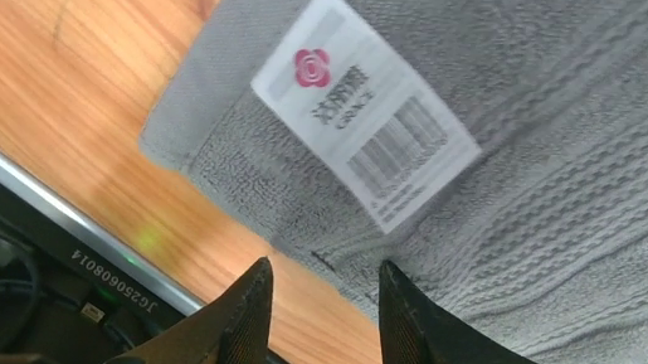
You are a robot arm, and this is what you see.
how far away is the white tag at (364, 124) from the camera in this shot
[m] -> 0.125 meters.
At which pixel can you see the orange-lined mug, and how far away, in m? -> I don't see the orange-lined mug anywhere in the frame.
